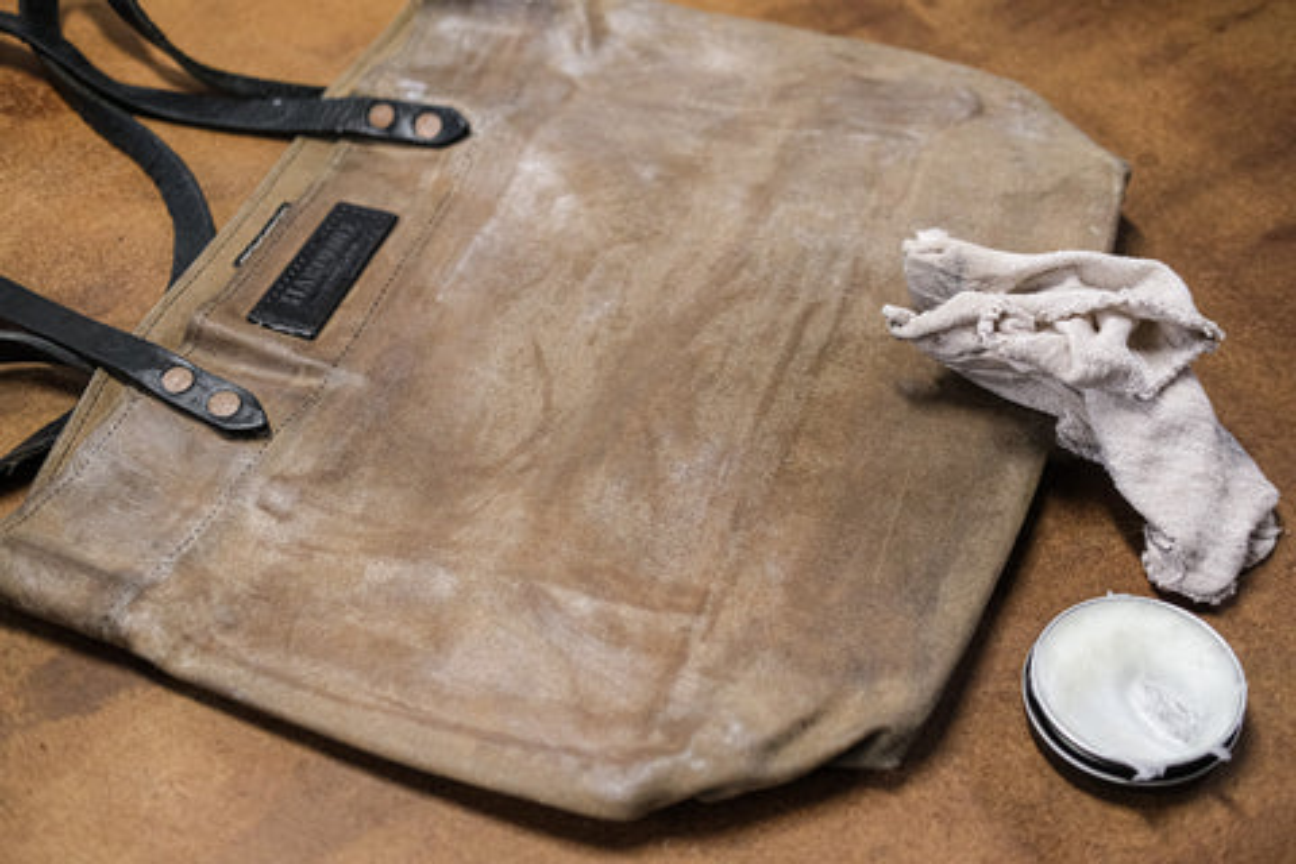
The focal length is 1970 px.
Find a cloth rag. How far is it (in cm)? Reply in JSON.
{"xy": [1102, 390], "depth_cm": 81.2}
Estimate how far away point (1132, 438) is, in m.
0.814
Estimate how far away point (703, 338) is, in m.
0.883
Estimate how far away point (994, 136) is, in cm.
96.5
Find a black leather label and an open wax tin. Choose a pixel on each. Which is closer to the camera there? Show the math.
Black leather label: at (322, 271), depth ≈ 91.5 cm
Open wax tin: at (1135, 692), depth ≈ 77.6 cm
Compare the depths: 77.6 < 91.5
Closer: open wax tin
